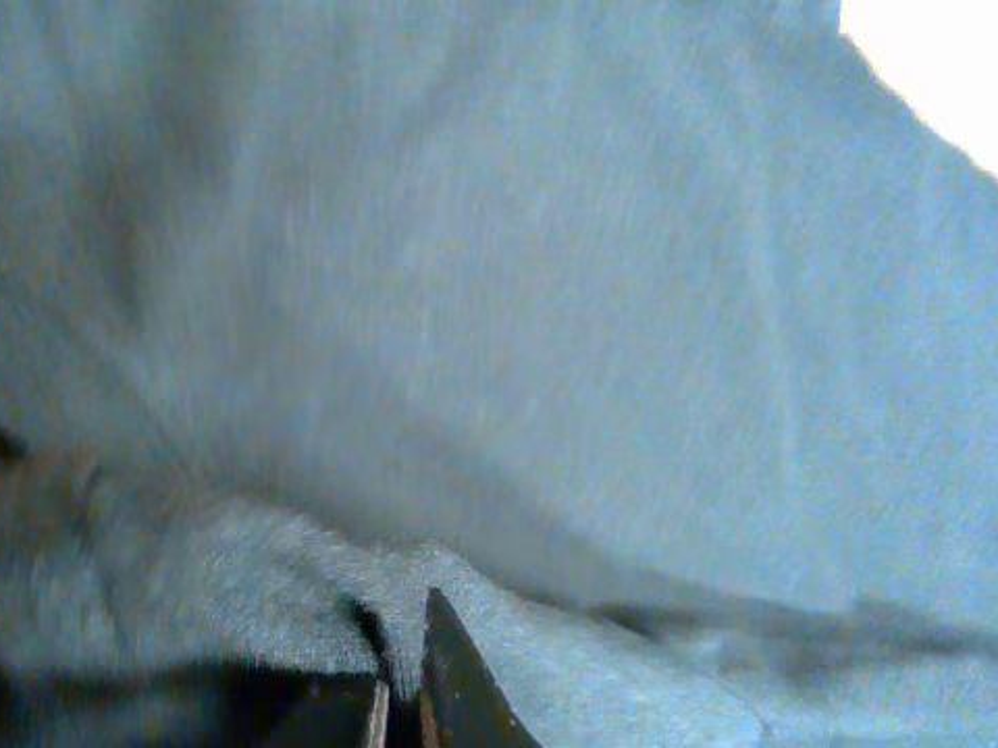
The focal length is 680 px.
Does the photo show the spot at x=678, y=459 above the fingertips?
yes

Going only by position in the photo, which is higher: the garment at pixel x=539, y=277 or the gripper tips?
the garment at pixel x=539, y=277

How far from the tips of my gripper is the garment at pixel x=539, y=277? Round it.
around 11 centimeters

